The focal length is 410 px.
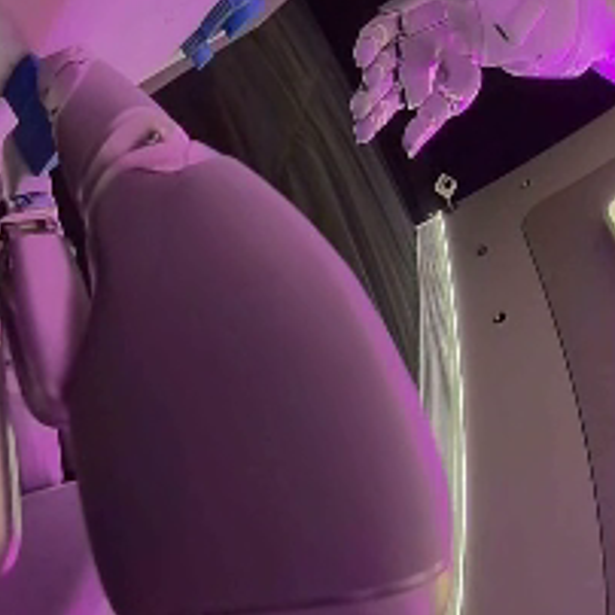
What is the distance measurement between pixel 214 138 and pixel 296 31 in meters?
1.317

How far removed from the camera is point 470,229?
3.136m

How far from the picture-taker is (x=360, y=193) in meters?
2.100

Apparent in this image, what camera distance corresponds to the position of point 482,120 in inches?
124.37

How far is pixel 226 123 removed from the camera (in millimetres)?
1027

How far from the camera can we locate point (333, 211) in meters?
1.634

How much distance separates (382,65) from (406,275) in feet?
7.737

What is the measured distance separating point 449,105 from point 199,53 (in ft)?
0.787

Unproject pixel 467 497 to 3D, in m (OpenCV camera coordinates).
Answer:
(0.759, 0.670, 1.851)

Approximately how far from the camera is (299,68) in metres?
1.794

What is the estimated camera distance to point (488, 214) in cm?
310.6

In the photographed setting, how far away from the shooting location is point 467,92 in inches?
14.81

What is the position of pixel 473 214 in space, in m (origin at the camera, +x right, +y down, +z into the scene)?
(1.324, -0.523, 3.234)

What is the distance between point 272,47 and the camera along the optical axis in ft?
5.050

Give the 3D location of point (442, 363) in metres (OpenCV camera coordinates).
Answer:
(0.788, 0.261, 2.433)

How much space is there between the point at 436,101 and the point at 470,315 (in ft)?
7.797
